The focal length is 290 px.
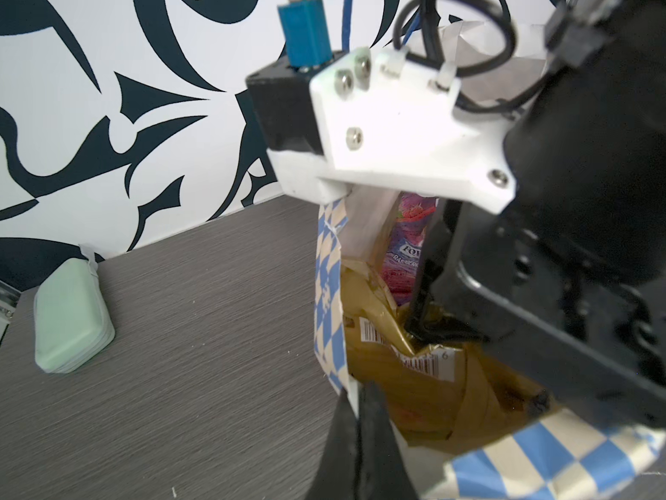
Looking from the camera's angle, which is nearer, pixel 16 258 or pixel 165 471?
pixel 165 471

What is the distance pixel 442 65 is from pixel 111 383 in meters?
0.494

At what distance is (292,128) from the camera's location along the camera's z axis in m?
0.103

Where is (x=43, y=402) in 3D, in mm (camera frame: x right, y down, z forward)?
(-360, 177, 404)

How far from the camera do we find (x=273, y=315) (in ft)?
1.363

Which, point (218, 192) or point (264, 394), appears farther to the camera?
point (218, 192)

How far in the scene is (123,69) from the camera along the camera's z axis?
16.05 inches

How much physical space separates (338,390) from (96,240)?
61.6 centimetres

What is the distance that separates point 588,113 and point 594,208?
0.020 metres

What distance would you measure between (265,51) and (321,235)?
42.8 centimetres

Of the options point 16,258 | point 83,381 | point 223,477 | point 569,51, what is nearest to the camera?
point 569,51

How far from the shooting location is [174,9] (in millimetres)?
382

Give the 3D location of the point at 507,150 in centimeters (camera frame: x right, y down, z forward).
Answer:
(5.2, -2.8, 7.9)

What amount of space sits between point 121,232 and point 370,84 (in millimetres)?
604

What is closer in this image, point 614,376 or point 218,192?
point 614,376

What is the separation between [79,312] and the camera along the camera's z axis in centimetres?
42.5

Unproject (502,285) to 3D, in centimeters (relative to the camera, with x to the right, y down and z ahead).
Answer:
(3.9, 0.7, 6.3)

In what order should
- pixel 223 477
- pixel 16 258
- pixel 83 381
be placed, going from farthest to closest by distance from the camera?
1. pixel 16 258
2. pixel 83 381
3. pixel 223 477

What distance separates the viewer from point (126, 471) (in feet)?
1.107

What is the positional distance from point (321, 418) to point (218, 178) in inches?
16.56

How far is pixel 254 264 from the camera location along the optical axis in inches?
18.85

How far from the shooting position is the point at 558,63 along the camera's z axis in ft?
0.206

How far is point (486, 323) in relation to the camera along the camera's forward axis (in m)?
0.067
